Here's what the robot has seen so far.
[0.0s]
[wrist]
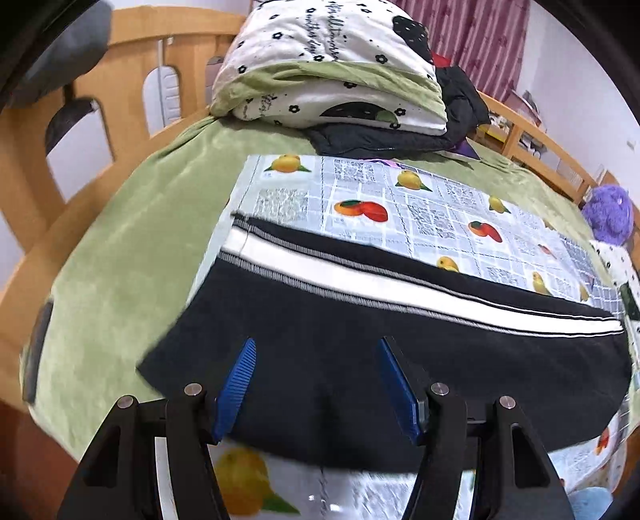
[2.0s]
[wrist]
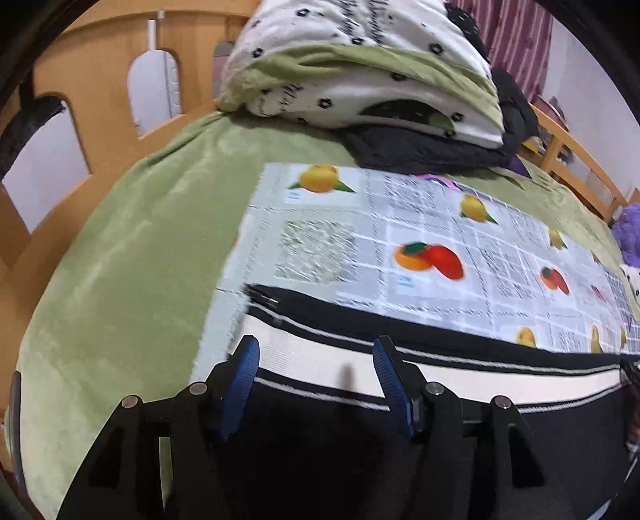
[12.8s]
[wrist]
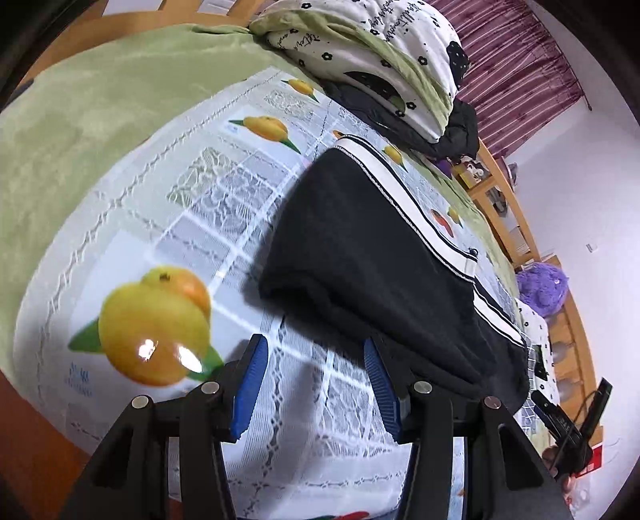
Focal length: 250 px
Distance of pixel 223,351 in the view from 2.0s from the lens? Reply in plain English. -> Roughly 0.17m.
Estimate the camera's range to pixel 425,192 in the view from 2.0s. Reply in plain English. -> The depth is 0.33m.
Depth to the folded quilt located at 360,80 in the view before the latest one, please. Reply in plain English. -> Maybe 0.31m.
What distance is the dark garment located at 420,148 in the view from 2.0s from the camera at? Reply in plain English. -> 0.36m.
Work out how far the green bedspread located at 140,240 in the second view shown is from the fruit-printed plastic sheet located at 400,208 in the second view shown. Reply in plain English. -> approx 0.32m
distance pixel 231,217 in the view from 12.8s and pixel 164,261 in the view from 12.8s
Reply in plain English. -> Best guess: 0.06m.
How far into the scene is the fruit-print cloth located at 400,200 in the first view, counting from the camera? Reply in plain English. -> Roughly 0.40m.
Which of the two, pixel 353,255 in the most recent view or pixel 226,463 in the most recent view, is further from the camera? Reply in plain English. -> Pixel 353,255 in the most recent view is more distant.
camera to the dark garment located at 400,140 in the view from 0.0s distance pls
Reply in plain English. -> About 0.50m.
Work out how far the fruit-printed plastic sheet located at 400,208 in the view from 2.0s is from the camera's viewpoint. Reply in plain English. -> It's 0.29m away.
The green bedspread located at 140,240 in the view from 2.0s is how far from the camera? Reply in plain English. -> Looks like 0.23m.
